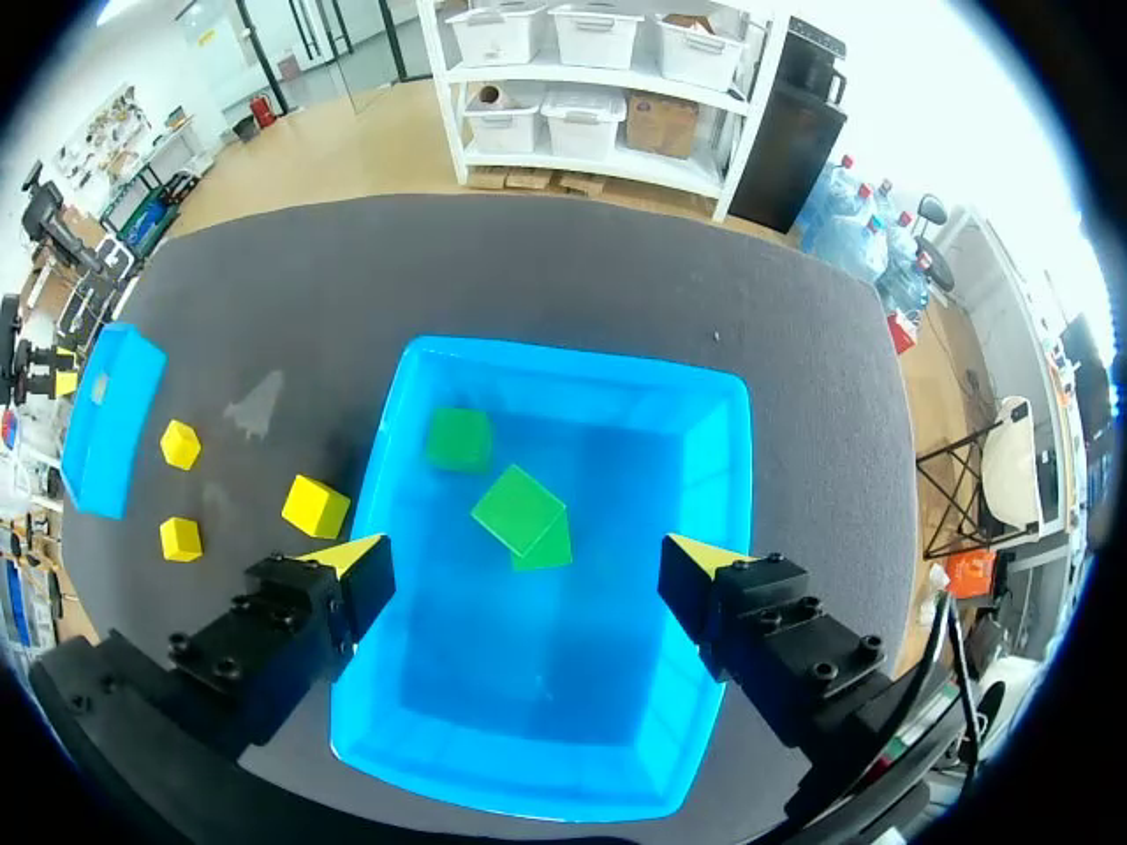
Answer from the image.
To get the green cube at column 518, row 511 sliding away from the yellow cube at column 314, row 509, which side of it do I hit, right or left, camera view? left
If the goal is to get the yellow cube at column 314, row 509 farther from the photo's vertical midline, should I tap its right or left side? right
